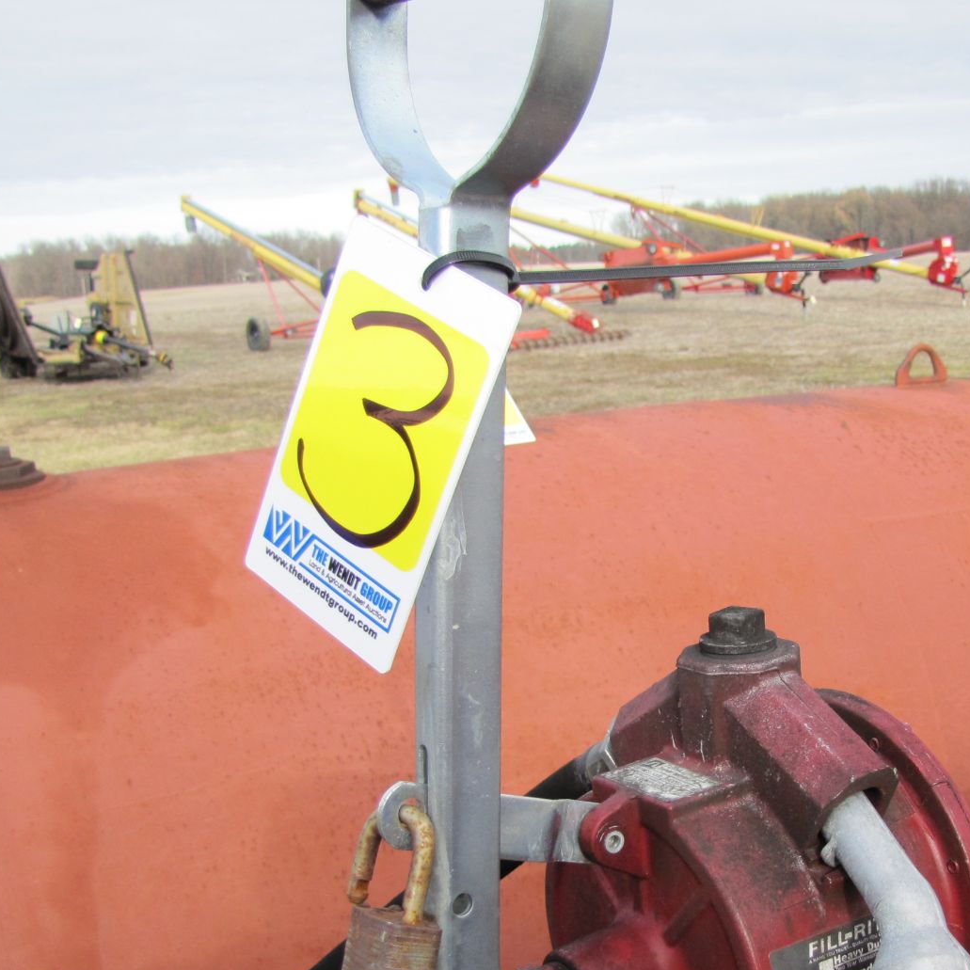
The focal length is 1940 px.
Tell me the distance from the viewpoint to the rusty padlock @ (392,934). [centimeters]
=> 63.7 centimeters
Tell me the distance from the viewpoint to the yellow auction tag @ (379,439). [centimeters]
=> 63.2 centimeters
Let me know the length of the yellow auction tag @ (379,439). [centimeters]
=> 12.6 centimeters
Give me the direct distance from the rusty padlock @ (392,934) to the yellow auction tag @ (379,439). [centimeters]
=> 16.2 centimeters
